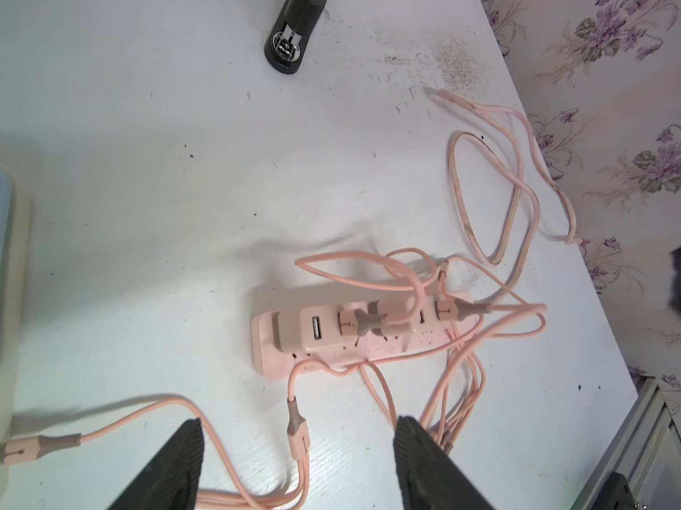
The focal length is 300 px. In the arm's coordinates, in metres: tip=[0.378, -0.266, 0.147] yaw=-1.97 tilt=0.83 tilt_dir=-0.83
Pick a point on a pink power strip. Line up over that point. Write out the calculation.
Pink power strip: pixel (272, 363)
Spot straight below the gripper: (223, 388)
Gap right in the image ≈ 0.029 m
Gap up in the image ≈ 0.016 m
Image right, in the arm's axes = (cos(yaw), sin(yaw)) = (cos(-1.97), sin(-1.97)) = (-0.389, -0.921)
Image up, in the arm's axes = (-sin(yaw), cos(yaw)) = (0.921, -0.389)
Move = gap right × image right + gap up × image up = 0.029 × (-0.389, -0.921) + 0.016 × (0.921, -0.389) = (0.003, -0.033) m
Goal = tip + move = (0.378, -0.266) + (0.003, -0.033) = (0.381, -0.299) m
Length of the move = √(0.003² + (-0.033)²) = 0.033 m
Lined up to begin with (within 0.02 m)? 0.033 ≥ 0.02, so no
